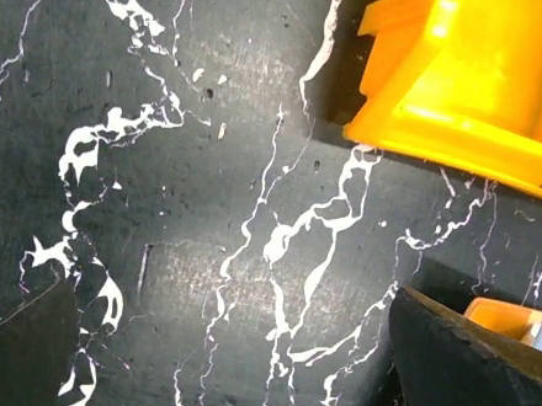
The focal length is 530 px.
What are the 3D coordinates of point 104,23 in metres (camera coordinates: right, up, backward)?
(-0.076, 0.081, -0.240)

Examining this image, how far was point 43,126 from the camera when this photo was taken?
24.0 cm

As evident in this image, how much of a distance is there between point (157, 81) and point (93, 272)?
3.82 inches

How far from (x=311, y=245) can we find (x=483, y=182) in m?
0.101

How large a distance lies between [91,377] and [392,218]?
177 millimetres

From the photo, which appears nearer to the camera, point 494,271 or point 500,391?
point 500,391

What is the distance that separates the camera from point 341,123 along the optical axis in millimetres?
272

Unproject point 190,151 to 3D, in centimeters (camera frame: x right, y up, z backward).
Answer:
(-3.9, 2.4, -25.7)

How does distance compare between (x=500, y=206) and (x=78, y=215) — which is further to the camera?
(x=500, y=206)

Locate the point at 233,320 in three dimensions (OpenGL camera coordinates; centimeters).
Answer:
(-2.0, -6.1, -27.5)

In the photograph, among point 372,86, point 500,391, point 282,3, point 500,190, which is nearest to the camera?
point 500,391

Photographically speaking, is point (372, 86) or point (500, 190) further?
point (500, 190)

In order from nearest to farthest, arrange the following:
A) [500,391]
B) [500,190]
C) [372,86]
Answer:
[500,391] → [372,86] → [500,190]

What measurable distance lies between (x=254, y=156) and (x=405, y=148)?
71mm

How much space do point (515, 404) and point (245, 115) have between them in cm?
19.9

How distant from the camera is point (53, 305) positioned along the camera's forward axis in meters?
0.128

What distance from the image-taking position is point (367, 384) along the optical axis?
29.9 centimetres

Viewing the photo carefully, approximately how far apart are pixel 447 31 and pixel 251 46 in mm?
96

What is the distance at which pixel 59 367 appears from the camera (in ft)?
0.434

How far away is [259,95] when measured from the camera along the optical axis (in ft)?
0.855

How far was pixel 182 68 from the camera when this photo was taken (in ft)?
0.822

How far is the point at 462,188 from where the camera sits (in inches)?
11.55

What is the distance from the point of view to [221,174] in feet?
0.860
